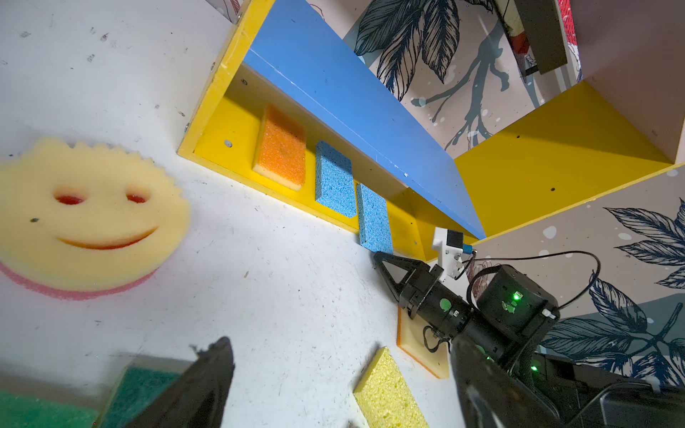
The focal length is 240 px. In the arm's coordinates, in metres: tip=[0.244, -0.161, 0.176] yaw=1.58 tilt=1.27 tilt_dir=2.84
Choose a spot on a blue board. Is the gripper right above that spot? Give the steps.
Blue board: pixel (352, 93)
Where the gripper would land: (189, 384)
Gap right in the image ≈ 0.044 m
Gap up in the image ≈ 0.272 m
Image right, in the arm's axes = (cos(yaw), sin(yaw)) = (cos(1.58), sin(1.58)) = (-0.009, 1.000)
Image up, in the arm's axes = (-sin(yaw), cos(yaw)) = (-1.000, -0.009)
Move = gap right * image right + gap up * image up = 0.044 * (-0.009, 1.000) + 0.272 * (-1.000, -0.009) = (-0.272, 0.042) m
New position = tip + move = (0.244, -0.161) + (-0.272, 0.042) = (-0.028, -0.119) m
Length of the move = sqrt((-0.272)^2 + 0.042^2) = 0.275 m
Lined up (within 0.02 m)? 0.275 >= 0.02, so no
